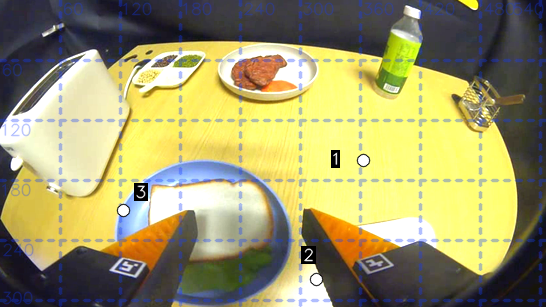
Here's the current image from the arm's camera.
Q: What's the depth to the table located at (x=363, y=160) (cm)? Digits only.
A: 30.0
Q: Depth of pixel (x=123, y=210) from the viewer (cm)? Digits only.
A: 20.3
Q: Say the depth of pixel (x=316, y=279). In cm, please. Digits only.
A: 19.9
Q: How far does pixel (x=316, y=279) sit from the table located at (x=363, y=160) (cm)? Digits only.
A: 19.6
